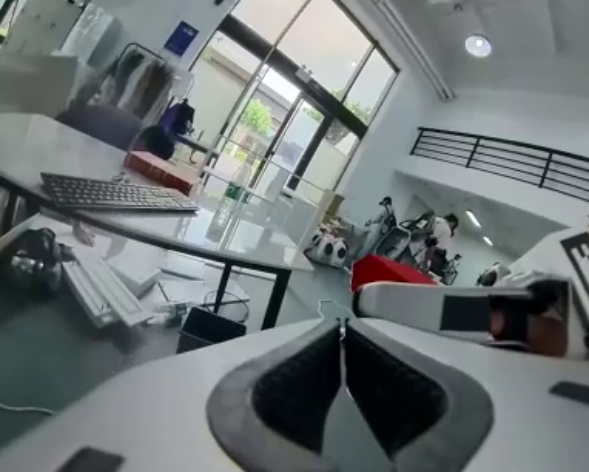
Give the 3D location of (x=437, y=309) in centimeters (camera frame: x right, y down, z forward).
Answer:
(8.0, 4.5, 11.7)

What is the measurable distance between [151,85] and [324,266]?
3.399 metres

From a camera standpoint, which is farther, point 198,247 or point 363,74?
point 363,74

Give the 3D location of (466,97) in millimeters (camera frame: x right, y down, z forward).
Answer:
(3889, -3155, 3852)

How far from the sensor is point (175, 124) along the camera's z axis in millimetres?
2615

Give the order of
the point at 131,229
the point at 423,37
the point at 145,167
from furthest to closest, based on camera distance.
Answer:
the point at 423,37 > the point at 145,167 > the point at 131,229

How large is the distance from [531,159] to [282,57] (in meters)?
4.793

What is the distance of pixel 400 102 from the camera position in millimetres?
4246

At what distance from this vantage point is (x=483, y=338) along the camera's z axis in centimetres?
10.2

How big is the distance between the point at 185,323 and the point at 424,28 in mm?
6036

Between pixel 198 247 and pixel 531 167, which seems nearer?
pixel 198 247

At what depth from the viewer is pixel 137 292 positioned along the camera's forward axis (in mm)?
1190

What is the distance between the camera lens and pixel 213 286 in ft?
5.412

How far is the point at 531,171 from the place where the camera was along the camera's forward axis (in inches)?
105.00

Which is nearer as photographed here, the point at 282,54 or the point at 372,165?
the point at 282,54

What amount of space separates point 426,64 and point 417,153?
2082 millimetres

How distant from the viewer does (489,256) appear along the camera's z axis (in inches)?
204.59

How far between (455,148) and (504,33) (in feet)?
8.653

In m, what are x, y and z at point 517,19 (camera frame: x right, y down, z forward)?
(3.719, -3.728, 1.805)

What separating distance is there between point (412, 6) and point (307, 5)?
219.3 cm

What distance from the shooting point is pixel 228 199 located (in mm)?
868

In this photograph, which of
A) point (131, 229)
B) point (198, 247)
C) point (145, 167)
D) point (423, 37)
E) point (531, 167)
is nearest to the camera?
point (131, 229)

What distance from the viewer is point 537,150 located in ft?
8.441
